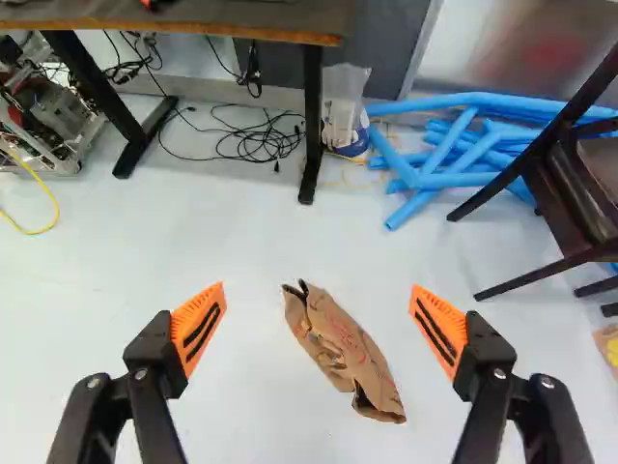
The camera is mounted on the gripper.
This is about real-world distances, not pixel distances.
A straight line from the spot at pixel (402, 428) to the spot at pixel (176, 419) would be 702 mm long.
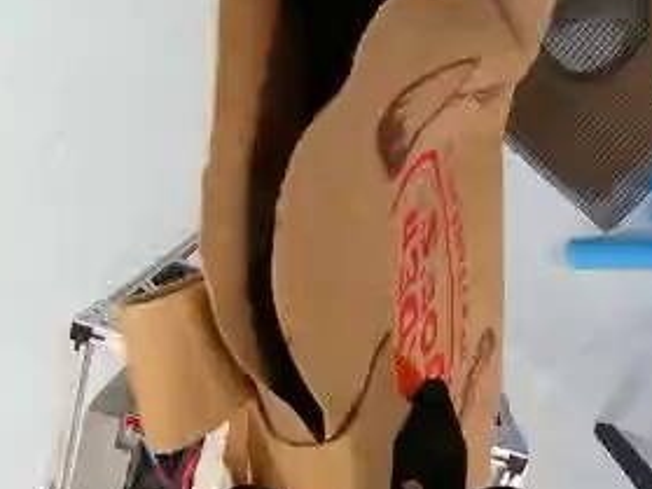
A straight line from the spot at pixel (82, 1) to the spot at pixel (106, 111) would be 202 mm long.
